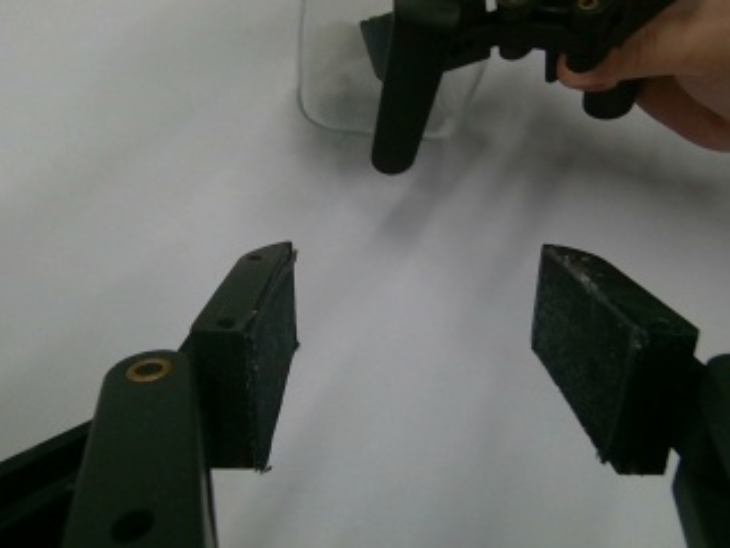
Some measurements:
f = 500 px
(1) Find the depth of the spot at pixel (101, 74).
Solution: approximately 0.219 m
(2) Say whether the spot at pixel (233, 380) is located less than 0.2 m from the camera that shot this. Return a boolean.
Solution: true
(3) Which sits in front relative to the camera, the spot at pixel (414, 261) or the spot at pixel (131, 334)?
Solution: the spot at pixel (131, 334)
